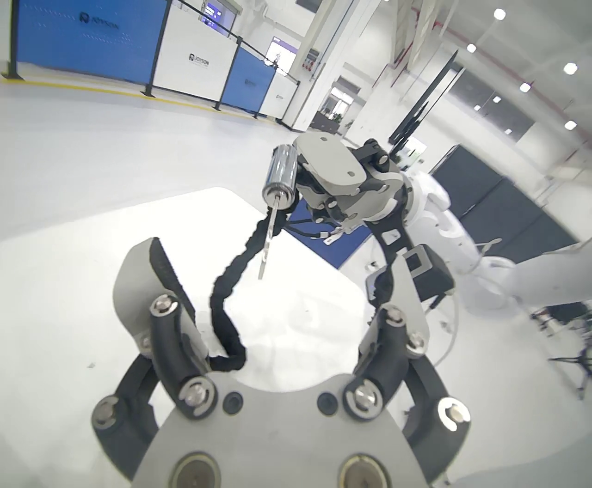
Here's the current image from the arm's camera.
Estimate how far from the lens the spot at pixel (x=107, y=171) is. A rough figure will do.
1.5 metres
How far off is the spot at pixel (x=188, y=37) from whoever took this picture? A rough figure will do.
2.6 metres
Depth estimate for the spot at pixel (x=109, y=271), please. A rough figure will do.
0.3 metres
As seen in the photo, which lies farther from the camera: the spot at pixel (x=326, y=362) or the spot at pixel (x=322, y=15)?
the spot at pixel (x=322, y=15)
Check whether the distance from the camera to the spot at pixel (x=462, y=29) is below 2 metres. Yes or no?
no
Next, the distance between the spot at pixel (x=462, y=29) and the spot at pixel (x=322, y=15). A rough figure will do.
3.0 metres
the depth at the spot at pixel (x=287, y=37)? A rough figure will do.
4.3 metres
